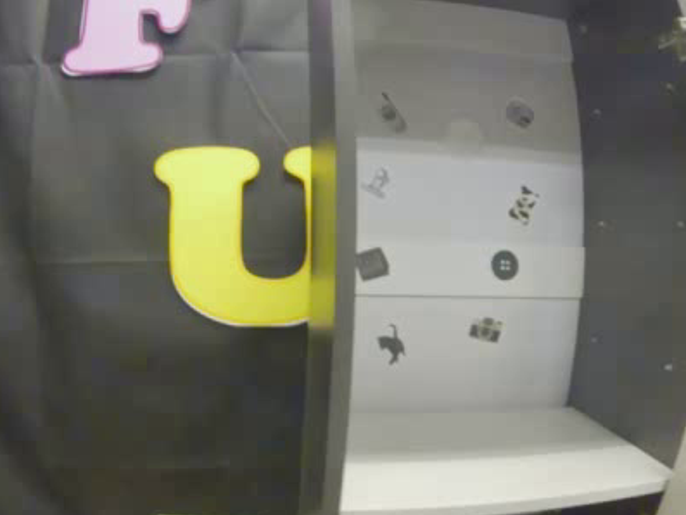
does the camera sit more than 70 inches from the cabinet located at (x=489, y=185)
no

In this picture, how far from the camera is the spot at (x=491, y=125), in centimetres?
72.6 centimetres

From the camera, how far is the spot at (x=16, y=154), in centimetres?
81.9 centimetres

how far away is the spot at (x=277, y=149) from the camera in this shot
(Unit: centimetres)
88.7 centimetres

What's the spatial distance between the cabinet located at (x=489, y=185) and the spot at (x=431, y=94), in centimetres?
15.8 centimetres

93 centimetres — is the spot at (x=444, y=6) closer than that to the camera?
yes

